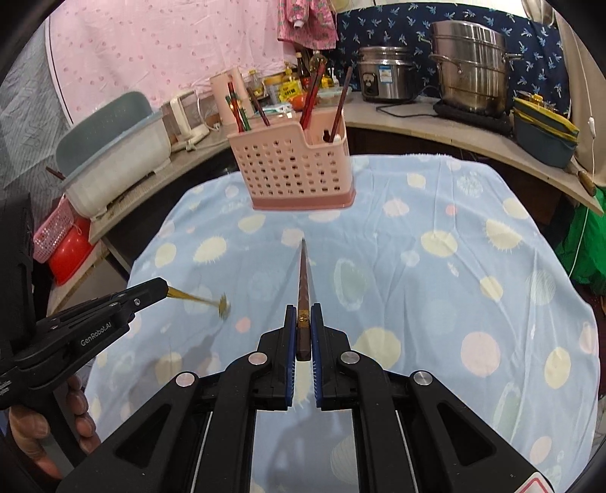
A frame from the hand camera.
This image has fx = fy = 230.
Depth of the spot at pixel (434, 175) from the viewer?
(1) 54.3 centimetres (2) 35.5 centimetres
2
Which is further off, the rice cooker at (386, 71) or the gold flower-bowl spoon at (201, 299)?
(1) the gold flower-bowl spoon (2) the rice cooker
2
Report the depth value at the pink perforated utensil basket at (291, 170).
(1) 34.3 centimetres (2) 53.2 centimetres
1
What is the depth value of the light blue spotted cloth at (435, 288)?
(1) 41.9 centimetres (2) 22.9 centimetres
2
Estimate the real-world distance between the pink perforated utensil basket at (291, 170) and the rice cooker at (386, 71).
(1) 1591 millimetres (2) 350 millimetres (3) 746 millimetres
3
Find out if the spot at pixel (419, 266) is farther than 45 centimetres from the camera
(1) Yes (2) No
2
